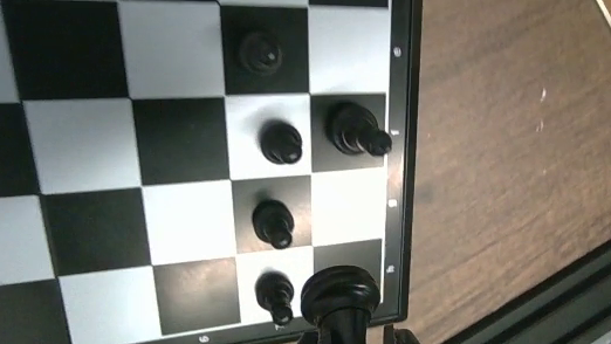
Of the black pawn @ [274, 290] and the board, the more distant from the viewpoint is the black pawn.
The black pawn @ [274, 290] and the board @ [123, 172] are 7 cm apart.
